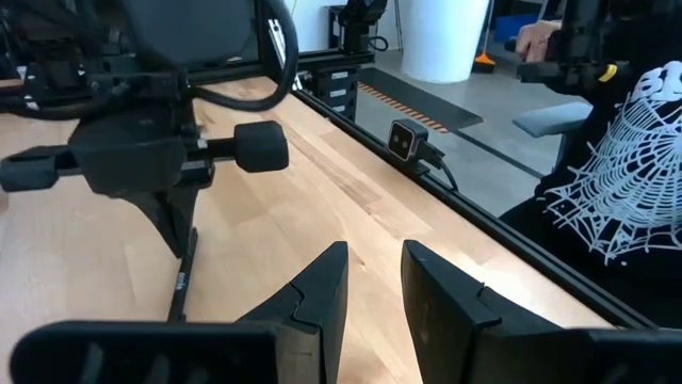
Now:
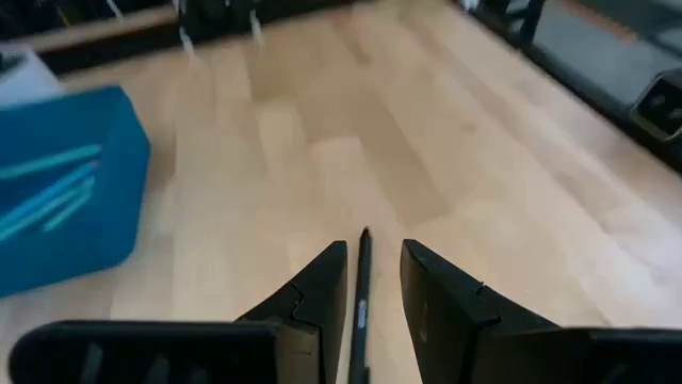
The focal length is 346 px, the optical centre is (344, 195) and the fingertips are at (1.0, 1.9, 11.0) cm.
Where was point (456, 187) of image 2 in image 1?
[271, 197]
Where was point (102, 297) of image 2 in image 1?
out of view
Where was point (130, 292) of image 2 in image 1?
out of view
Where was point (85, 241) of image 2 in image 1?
out of view
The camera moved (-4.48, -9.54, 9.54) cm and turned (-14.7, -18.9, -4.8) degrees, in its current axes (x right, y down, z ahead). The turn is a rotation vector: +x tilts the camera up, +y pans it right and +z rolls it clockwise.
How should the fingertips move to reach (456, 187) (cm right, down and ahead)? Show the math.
Same point in image 1: (271, 197)
Lens distortion: small
Corrected for the turn = (271, 197) rotated by (14.7, 18.9, 4.8) degrees = (390, 105)
Shift in y = 105 - 187 = -82 px
Pixels from centre = 105 - 195 = -90 px
Depth = (focal length * move down - pixels from centre * move ahead) / shift = (346 * (-9.54) - (-90) * 9.54) / (-82) = (-3300.84 - (-858.6)) / (-82) = -2442.24 / (-82) = 29.8 cm
Right of the camera = (x - centre x) * depth / focal length = (456 - 344) * 29.8 / 346 = 9.6 cm
Down from the camera = (y - centre y) * depth / focal length = (187 - 195) * 29.8 / 346 = -0.7 cm
From the fingertips = (right, down, depth) - fingertips = (9.6, -0.7, 29.8) - (1.0, 1.9, 11.0) = (8.6, -2.6, 18.8) cm
If I closed now, would that point be between the fingertips? no
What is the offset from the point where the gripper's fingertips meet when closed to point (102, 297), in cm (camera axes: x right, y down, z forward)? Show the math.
Same point in image 1: out of view, so can't triangulate
Depth by eye ≈ 27.1 cm
Right of the camera ≈ -19.2 cm
Down from the camera ≈ 8.1 cm
From the fingertips = (right, down, depth) - fingertips = (-19.2, 8.1, 27.1) - (1.0, 1.9, 11.0) = (-20.2, 6.2, 16.1) cm
If I closed now, would that point be between the fingertips? no
